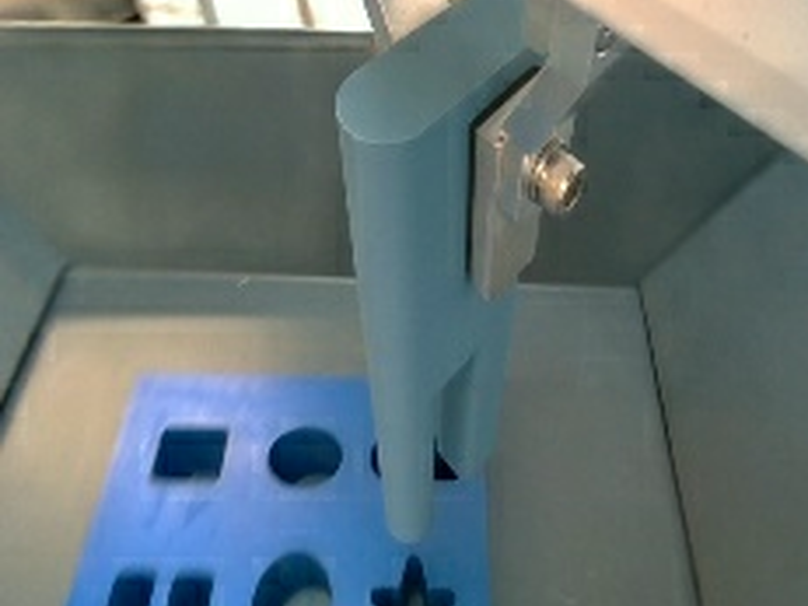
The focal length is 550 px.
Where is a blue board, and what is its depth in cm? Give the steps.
Pixel: (229, 506)
Edge pixels: (78, 579), (487, 579)
Size in the image = 487 - 78 = 409 px
Real size: about 22.5 cm
Depth = focal length * real size / size in the image = 550 * 22.5 / 409 = 30.3 cm
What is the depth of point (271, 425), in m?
0.34
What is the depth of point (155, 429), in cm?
34.0
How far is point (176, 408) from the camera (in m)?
0.35
